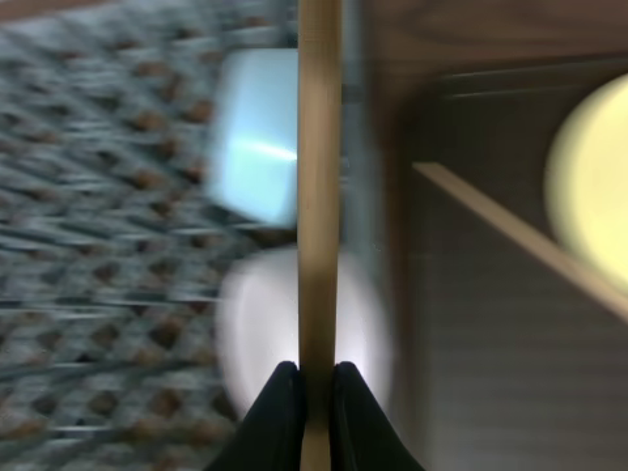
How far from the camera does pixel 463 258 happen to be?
31.6cm

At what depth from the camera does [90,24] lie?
392 mm

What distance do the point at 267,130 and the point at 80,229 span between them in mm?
235

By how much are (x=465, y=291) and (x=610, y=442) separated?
13.3 cm

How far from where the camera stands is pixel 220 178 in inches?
9.50

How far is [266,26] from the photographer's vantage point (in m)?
0.368

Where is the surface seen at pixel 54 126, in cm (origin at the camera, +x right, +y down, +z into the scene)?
(-24.3, -10.2, 39.2)

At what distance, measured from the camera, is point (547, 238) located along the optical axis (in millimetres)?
308

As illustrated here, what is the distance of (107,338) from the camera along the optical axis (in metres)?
0.347

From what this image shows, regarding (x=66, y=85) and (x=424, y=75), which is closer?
(x=424, y=75)

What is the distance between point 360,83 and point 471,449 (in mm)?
290

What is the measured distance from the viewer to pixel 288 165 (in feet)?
0.749

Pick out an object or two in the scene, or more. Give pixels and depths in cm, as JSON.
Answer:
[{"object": "white bowl", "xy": [267, 326], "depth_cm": 22.7}, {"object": "light blue bowl", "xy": [261, 138], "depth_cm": 22.6}, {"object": "wooden chopstick", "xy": [317, 183], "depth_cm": 7.6}]

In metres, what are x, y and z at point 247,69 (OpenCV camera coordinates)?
(-0.036, -0.091, 0.233)

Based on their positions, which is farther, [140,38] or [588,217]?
[140,38]

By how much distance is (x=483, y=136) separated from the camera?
329 mm

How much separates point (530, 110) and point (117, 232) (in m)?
0.348

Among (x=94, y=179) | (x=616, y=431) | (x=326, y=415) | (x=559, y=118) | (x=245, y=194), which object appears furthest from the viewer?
(x=94, y=179)
